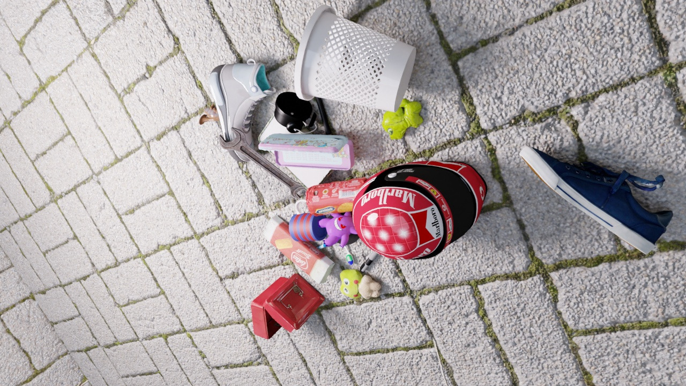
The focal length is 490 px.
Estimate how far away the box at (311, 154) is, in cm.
114.8
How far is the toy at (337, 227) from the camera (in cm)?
121.2
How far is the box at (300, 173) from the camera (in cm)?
123.7
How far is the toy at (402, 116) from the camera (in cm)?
107.8
